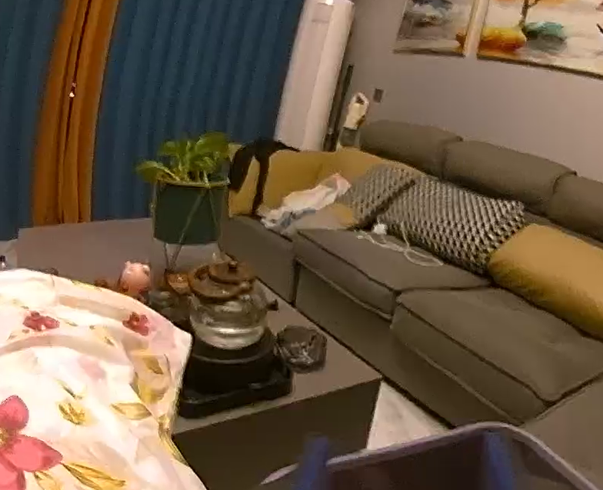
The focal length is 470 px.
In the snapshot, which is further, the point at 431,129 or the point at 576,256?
the point at 431,129

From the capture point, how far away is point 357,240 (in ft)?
6.300

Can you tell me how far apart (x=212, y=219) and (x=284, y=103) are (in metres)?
2.244

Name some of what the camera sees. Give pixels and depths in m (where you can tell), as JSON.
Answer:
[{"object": "glass teapot", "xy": [230, 309]}, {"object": "grey trash bin", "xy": [576, 471]}, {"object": "grey sofa", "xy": [510, 342], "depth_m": 1.191}, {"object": "table", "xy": [291, 409], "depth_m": 0.786}]

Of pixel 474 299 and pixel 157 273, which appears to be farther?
pixel 474 299

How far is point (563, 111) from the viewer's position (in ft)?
6.413

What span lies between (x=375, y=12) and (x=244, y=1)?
0.921m

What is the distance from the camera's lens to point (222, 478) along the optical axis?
2.371 ft

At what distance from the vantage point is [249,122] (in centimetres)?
321.1

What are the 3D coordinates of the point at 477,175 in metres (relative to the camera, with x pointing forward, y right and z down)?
(2.132, 0.824, -0.352)

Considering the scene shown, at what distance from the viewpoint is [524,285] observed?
5.117 feet

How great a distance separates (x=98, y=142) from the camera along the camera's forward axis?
270.8 centimetres

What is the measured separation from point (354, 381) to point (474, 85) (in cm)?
209.6

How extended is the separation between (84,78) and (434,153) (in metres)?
2.115

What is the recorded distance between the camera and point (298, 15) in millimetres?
3136

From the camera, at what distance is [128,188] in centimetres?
290.1

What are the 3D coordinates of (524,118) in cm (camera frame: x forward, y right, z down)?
(213.7, 108.7, -68.7)
